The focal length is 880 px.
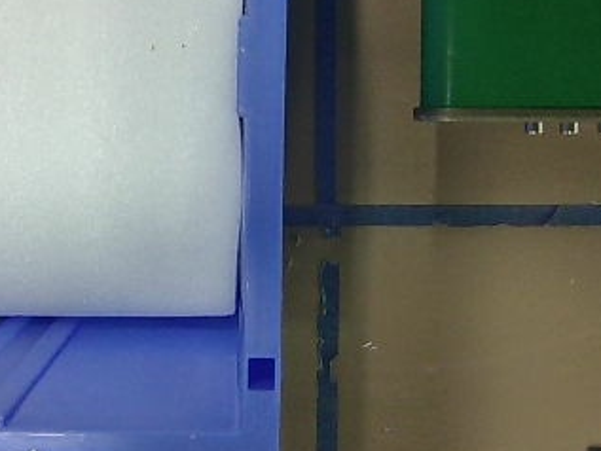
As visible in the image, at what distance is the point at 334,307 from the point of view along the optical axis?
40.9 centimetres

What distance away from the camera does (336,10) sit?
1.279 feet

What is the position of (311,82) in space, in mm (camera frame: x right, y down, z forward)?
(5, -65, 394)

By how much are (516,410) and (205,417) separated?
18.7cm

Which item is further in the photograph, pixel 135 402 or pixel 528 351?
pixel 528 351

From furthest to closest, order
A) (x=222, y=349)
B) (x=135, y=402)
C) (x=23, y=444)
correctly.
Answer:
1. (x=222, y=349)
2. (x=135, y=402)
3. (x=23, y=444)

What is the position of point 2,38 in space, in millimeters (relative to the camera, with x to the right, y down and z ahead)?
(-123, -77, 352)

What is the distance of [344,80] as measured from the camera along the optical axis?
1.294 feet

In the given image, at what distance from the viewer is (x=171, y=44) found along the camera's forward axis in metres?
0.357

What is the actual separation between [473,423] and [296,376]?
0.084m

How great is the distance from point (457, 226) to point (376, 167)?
0.046m

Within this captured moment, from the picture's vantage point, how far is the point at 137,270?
36.7 centimetres

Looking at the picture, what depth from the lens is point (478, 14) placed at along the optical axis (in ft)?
1.064

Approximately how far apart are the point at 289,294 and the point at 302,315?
1.1cm

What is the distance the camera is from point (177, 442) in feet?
0.905

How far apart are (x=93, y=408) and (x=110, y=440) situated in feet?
0.067

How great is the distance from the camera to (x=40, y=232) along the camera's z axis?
362 mm

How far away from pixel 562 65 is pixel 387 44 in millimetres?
90

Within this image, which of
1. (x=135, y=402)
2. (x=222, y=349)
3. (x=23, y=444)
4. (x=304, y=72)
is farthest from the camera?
(x=304, y=72)

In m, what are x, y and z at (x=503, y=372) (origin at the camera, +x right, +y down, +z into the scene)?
(0.093, 0.067, 0.417)

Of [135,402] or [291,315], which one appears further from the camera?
[291,315]

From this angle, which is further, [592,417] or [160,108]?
[592,417]

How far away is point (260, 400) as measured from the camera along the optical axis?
0.900 feet
